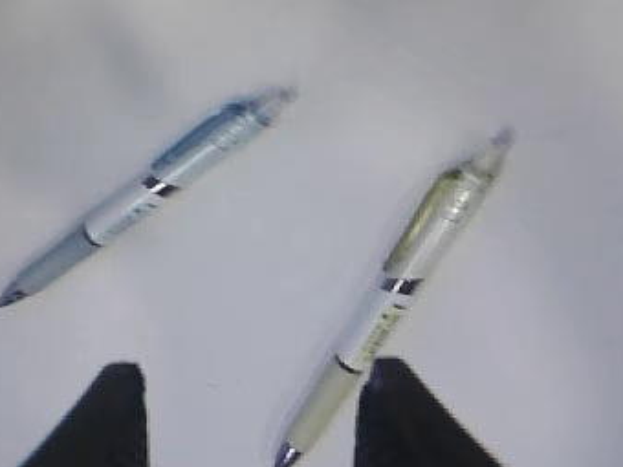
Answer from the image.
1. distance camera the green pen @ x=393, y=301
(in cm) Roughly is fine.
Its depth is about 31 centimeters.
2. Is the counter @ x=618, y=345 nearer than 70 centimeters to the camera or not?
Yep.
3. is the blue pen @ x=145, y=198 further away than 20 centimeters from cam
Yep.
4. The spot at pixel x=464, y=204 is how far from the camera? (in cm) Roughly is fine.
About 30 centimeters from the camera.
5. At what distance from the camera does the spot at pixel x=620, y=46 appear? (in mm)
Roughly 288 millimeters.
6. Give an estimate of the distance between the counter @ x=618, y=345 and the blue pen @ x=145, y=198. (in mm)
Close to 173 millimeters.
